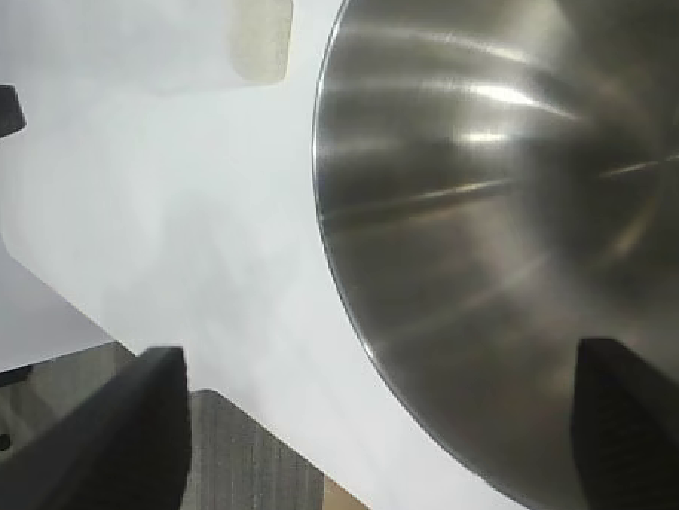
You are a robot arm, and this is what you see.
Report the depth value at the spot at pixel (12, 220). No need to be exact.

Its depth is about 665 millimetres.

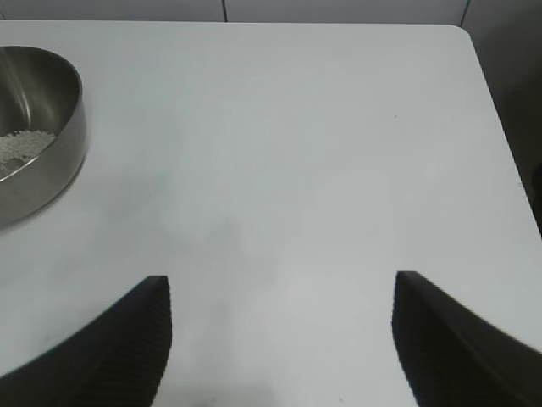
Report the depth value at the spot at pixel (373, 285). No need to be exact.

Its depth is about 346 millimetres.

